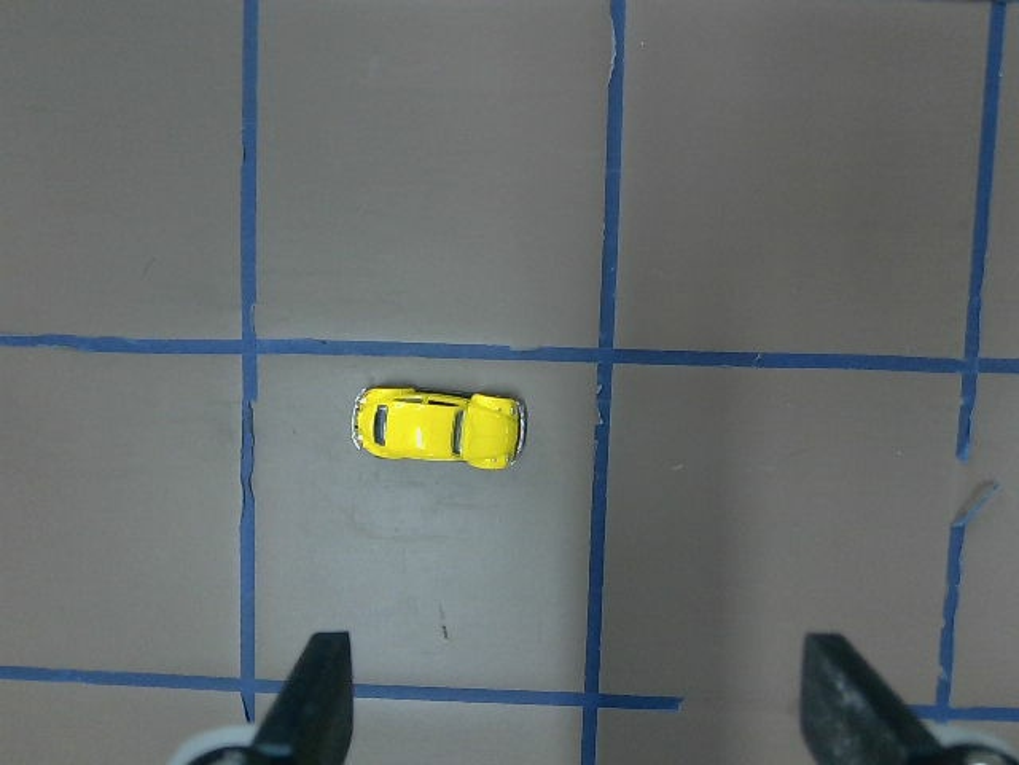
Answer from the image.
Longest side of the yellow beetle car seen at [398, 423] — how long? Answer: 11 centimeters.
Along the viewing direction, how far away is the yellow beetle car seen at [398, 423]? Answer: 46 centimeters.
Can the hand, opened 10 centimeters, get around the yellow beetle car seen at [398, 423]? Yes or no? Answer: Yes.
